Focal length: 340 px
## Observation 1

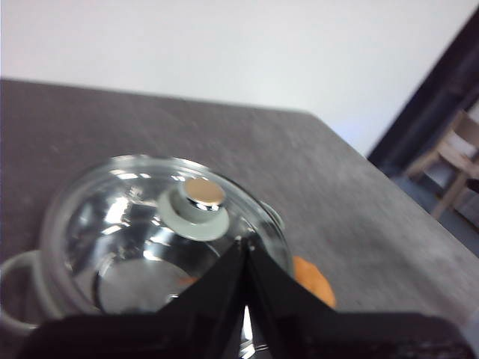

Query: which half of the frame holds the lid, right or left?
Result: left
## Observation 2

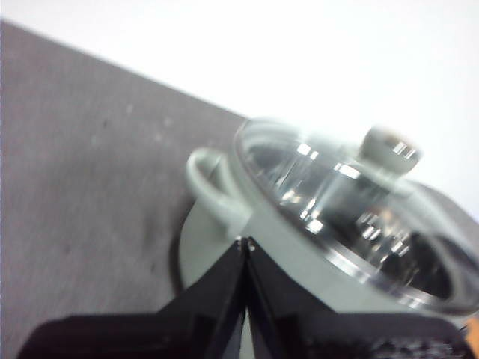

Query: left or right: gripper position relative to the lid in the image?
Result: left
